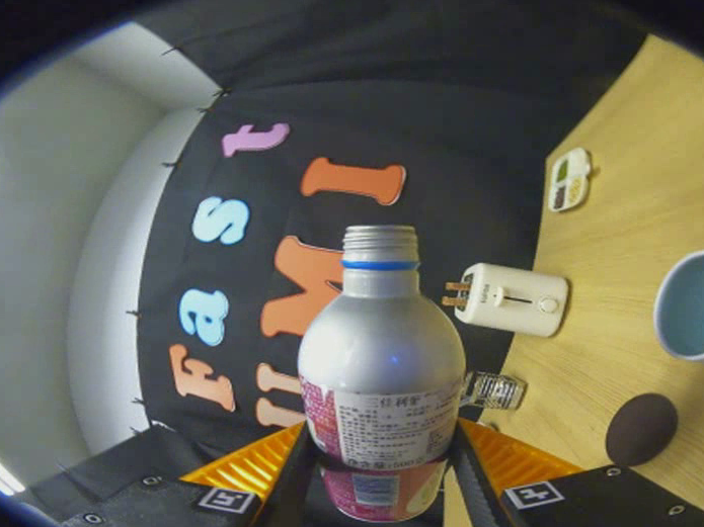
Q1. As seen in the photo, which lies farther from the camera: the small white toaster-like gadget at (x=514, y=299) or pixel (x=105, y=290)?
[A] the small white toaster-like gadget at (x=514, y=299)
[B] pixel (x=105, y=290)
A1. B

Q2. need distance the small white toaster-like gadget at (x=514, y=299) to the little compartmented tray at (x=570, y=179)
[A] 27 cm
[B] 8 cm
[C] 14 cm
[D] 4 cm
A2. A

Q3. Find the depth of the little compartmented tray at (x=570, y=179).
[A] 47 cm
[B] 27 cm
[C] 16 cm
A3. A

